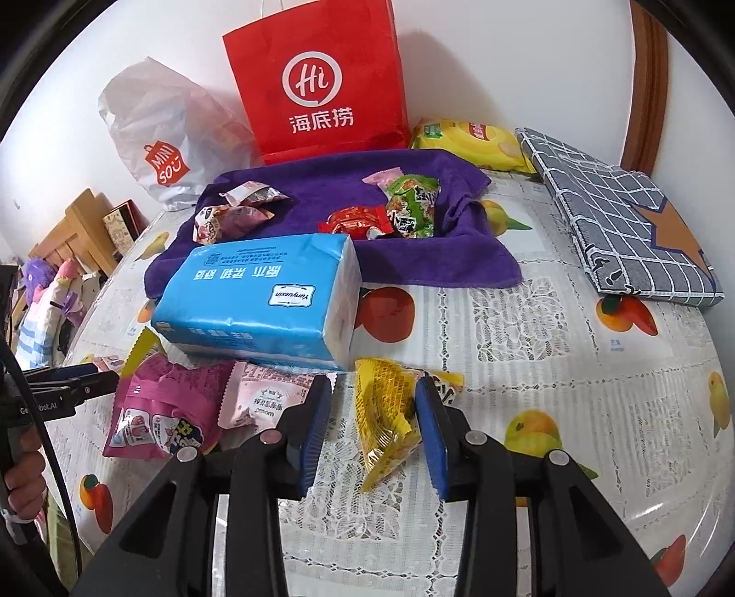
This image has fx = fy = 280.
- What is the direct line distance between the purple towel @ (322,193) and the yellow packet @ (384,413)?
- 30.9 centimeters.
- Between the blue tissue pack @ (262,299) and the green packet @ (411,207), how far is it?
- 14.9 centimeters.
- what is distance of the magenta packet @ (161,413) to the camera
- 12.7 centimeters.
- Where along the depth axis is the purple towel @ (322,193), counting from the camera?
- 34.6 centimeters.
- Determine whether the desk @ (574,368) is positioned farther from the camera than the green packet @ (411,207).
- No.
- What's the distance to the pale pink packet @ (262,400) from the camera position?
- 16.0 centimeters.
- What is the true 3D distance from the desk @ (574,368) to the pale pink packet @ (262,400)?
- 21.7 centimeters.
